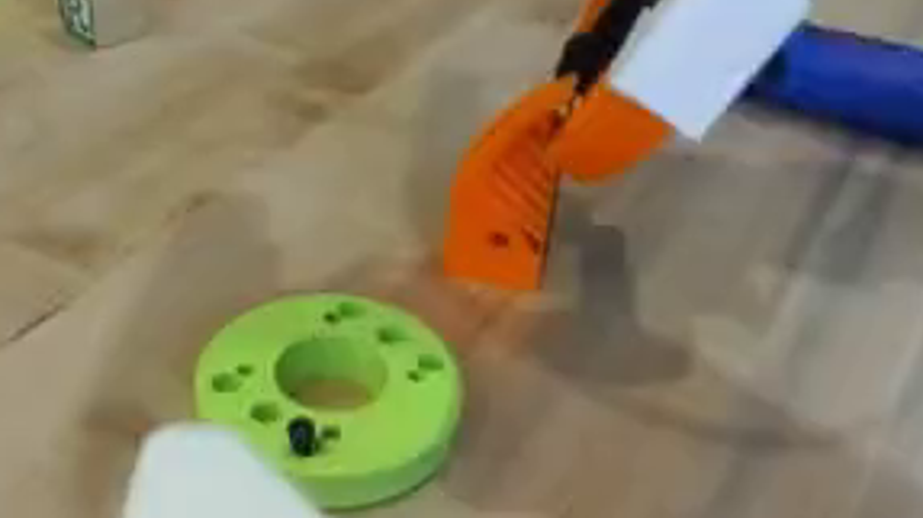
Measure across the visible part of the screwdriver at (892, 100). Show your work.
Real span ~ 4.5 cm
Edge pixels: (883, 135), (909, 45)
Span in the image = sqrt((909 - 883)**2 + (135 - 45)**2) = 94 px
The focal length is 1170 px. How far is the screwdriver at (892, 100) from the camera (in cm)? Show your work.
Distance = focal length * real span / span in the image = 1170 * 4.5 / 94 = 56.0 cm
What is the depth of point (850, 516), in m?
0.39
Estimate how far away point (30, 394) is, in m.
0.39
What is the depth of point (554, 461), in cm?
39.4
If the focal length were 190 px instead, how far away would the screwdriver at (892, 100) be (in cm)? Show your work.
Distance = focal length * real span / span in the image = 190 * 4.5 / 94 = 9.1 cm
